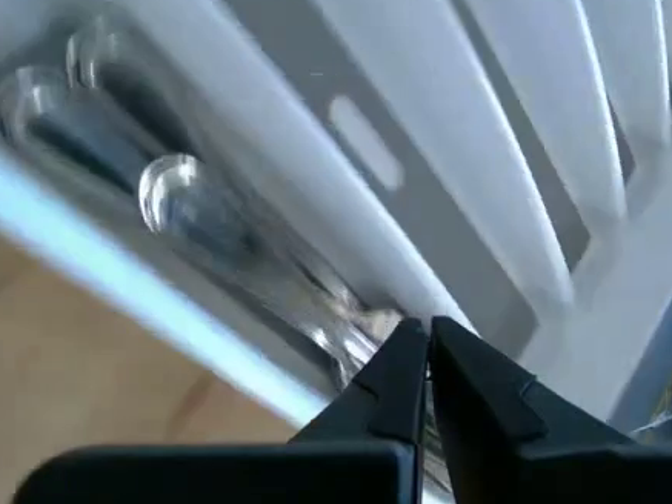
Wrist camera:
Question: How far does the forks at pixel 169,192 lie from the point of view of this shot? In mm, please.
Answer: 136 mm.

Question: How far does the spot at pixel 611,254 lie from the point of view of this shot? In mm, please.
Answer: 261 mm.

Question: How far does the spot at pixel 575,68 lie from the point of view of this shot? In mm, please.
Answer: 203 mm.

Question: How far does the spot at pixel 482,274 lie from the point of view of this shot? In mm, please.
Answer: 222 mm.

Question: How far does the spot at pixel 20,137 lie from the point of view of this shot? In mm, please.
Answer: 123 mm.

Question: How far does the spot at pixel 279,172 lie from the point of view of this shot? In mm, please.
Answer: 145 mm.

